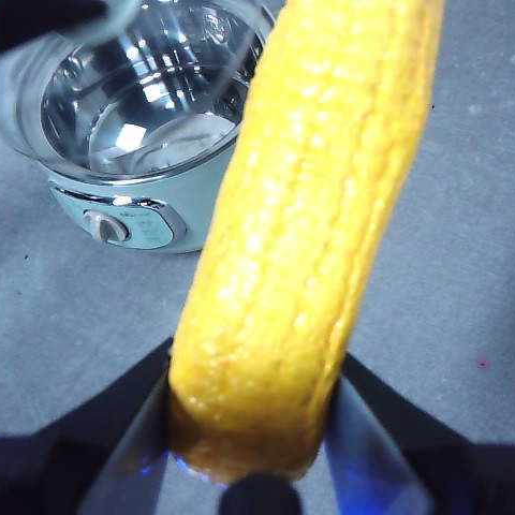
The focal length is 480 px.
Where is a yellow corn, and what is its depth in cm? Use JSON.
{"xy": [315, 215], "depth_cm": 9.5}
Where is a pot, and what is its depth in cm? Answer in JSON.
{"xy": [193, 220], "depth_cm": 41.4}
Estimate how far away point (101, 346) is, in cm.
45.6
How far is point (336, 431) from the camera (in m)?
0.084
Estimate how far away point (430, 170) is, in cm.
48.3
